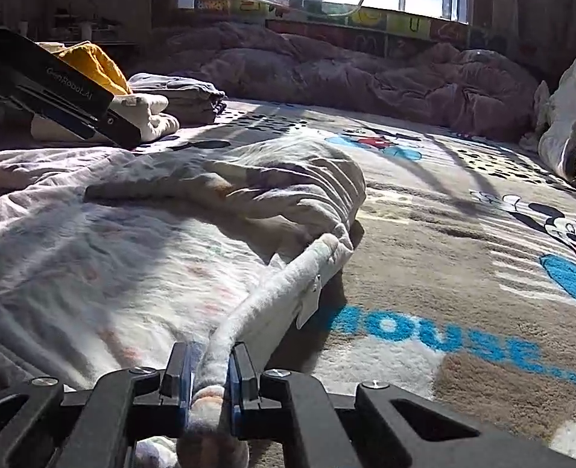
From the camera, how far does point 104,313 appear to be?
21.0 cm

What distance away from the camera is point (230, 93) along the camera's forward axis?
154.2 cm

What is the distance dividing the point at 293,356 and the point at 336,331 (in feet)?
0.116

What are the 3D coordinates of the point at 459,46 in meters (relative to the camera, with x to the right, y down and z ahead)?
(0.729, -0.756, 1.642)

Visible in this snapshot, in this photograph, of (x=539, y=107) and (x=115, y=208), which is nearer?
(x=115, y=208)

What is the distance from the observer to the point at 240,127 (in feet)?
2.944

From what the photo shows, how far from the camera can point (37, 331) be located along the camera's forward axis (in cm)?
18.4

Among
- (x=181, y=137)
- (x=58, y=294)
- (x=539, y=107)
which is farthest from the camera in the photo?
(x=539, y=107)

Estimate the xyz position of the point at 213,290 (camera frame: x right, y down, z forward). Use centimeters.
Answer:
(-4.1, 3.1, 24.6)

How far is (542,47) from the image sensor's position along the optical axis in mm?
1530

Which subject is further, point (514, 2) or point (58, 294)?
point (514, 2)

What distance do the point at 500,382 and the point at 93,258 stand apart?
241 mm

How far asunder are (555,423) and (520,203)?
0.469 meters

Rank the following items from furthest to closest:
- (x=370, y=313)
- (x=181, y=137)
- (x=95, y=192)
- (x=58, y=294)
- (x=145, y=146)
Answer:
(x=181, y=137) → (x=145, y=146) → (x=95, y=192) → (x=370, y=313) → (x=58, y=294)

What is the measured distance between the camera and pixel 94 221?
0.991ft

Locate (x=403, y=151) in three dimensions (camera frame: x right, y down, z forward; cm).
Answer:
(22.5, -15.7, 83.9)

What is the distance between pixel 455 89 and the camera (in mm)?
1433

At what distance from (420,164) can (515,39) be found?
4.294 feet

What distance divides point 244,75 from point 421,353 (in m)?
1.480

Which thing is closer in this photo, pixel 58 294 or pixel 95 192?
pixel 58 294

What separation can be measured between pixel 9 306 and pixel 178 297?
0.090 metres

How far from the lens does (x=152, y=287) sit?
238 millimetres

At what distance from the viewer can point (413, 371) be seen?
0.219 metres
